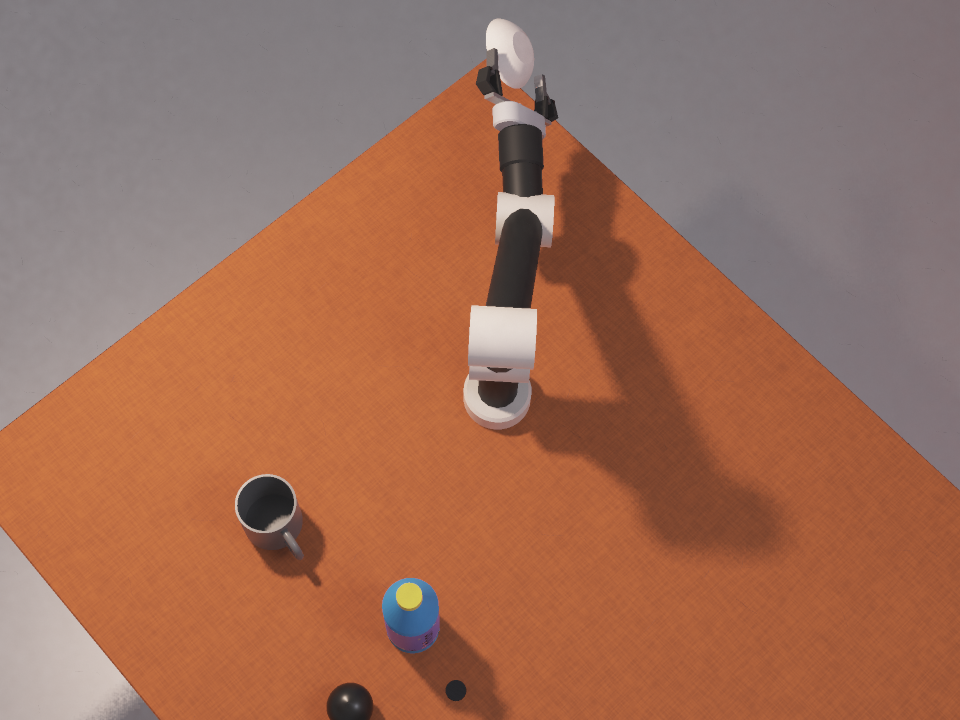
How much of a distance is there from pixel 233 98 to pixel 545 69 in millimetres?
698

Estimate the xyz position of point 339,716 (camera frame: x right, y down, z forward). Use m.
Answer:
(-0.167, 0.423, 1.690)

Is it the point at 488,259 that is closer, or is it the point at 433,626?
the point at 433,626

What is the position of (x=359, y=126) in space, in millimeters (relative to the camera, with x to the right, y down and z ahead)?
(-265, -513, 3130)

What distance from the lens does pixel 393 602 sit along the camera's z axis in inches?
65.15

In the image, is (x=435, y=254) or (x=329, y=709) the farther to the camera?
(x=435, y=254)

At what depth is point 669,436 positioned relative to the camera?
1.888 metres

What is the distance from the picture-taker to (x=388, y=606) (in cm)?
166.3

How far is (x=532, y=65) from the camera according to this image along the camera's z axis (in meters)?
1.944

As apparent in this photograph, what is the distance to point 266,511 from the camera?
1.834 meters

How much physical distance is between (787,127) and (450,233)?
139.6 centimetres

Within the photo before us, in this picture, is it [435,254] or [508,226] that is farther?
[435,254]

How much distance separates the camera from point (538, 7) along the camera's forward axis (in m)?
3.261

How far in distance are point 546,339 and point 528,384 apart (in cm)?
9.1

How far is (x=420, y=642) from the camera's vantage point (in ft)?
5.637

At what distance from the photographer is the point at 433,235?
6.557 ft

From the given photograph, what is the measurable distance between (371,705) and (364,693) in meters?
0.017
